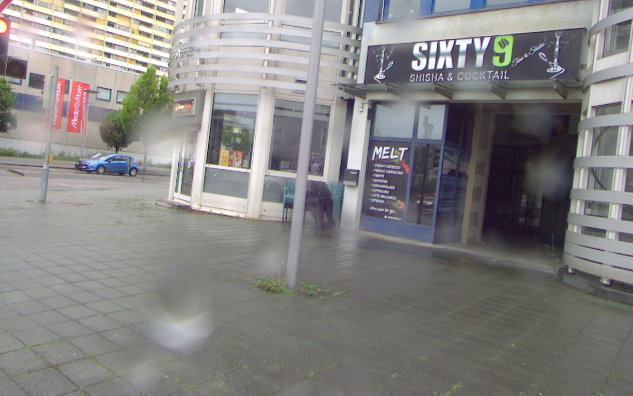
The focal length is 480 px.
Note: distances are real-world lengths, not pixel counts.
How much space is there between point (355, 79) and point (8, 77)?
7.94m

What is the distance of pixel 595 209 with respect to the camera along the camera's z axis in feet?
24.9

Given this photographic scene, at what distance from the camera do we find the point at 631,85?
6924 mm

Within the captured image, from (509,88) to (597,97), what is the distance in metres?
2.31

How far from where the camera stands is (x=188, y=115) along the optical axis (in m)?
13.5

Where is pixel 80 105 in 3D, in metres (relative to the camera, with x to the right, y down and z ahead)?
(-23.99, -9.00, 46.93)

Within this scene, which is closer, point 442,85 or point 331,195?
point 442,85

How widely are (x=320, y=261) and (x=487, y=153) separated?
7.02 metres

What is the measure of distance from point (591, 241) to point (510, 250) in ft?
14.4

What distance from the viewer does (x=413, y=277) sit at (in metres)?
6.96

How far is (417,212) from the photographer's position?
35.7 feet

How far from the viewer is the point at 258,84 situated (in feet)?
38.8

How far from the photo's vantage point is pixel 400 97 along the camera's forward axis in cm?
1086

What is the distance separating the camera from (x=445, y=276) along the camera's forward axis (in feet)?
24.5

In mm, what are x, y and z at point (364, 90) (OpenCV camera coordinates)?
(1152, -2488, 11525)

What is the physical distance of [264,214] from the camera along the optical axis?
12479 mm

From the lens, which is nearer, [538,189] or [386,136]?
[386,136]

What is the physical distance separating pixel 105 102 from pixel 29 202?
48.7 meters

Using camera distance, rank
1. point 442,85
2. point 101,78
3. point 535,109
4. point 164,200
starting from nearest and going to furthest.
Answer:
point 442,85, point 535,109, point 164,200, point 101,78

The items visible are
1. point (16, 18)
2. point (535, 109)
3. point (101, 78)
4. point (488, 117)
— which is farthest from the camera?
point (101, 78)

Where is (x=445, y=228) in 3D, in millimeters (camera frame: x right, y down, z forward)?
(2957, 670, 11253)

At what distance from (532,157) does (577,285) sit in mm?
14717
